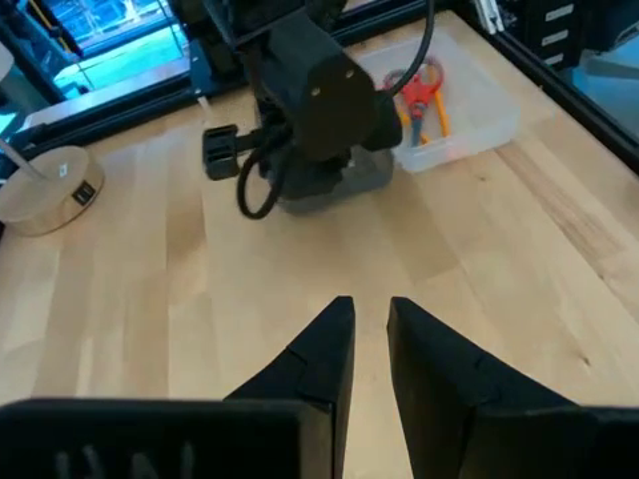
[request] Tell me which of the orange pencil at x=442, y=117 and the surface at x=266, y=162 is more distant from the lens. Answer in JSON.
[reply] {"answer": "orange pencil at x=442, y=117"}
[request] The orange pencil at x=442, y=117 is how far from the surface at x=233, y=323? I need it in centimeters. Answer in JSON.
[reply] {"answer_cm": 33.2}
[request] please estimate depth for the surface at x=88, y=355
I need it in centimeters. Answer in JSON.
[reply] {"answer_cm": 42.8}
[request] What depth does the camera see the surface at x=369, y=170 at? I need it in centimeters. Answer in JSON.
[reply] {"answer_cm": 47.8}
[request] Estimate the true distance between the surface at x=433, y=216 and the surface at x=409, y=242. I need it in centimeters. Answer in JSON.
[reply] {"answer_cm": 3.9}
[request] Estimate how far from the lens the surface at x=433, y=216 is. I need it in centimeters. Answer in JSON.
[reply] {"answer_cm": 42.6}
